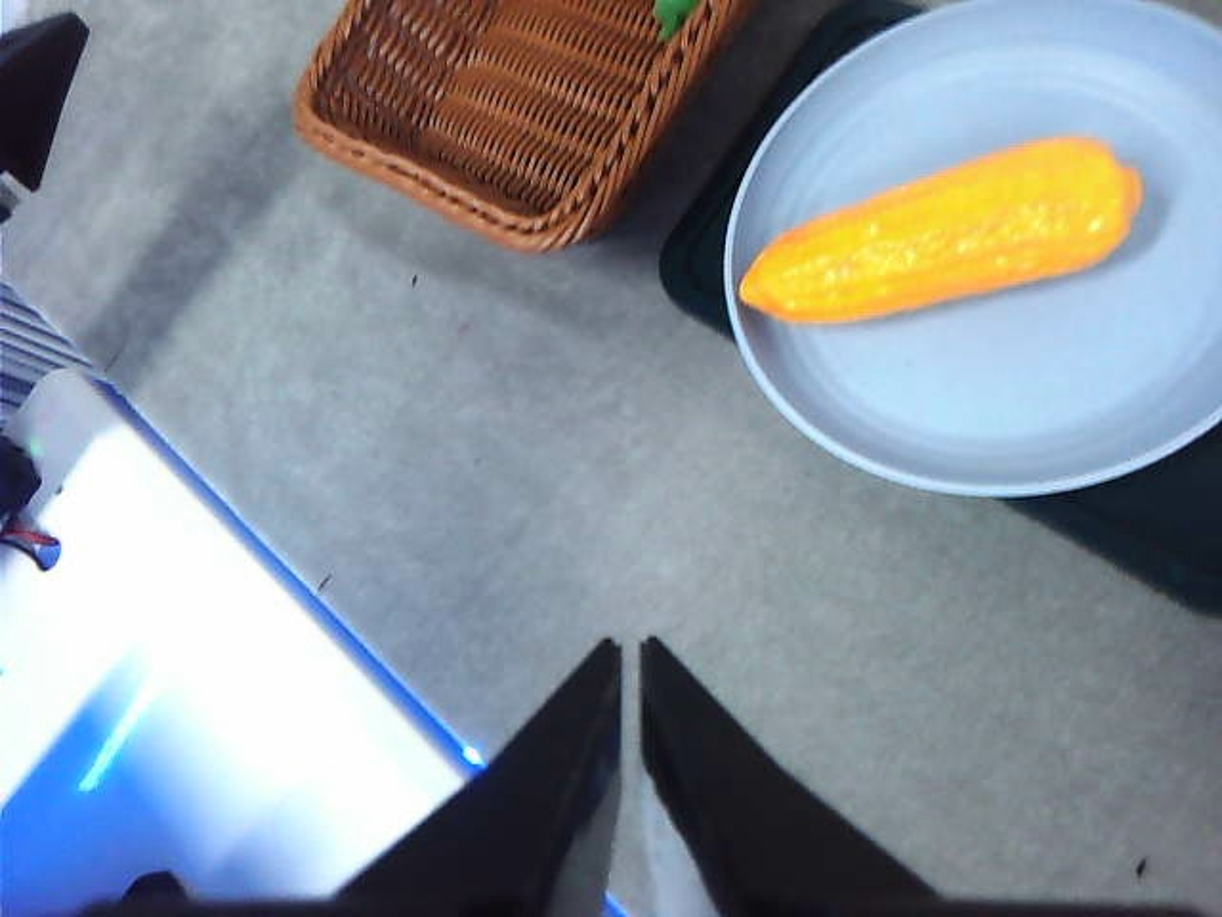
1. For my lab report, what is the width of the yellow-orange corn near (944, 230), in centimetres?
4.4 cm
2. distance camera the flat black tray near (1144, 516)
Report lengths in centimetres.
Roughly 29.4 cm from the viewpoint.
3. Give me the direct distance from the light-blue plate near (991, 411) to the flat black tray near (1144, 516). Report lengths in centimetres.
About 6.1 cm.
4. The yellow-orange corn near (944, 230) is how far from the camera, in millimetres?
Around 301 mm.
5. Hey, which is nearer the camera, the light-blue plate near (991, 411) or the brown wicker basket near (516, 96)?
Going with the light-blue plate.
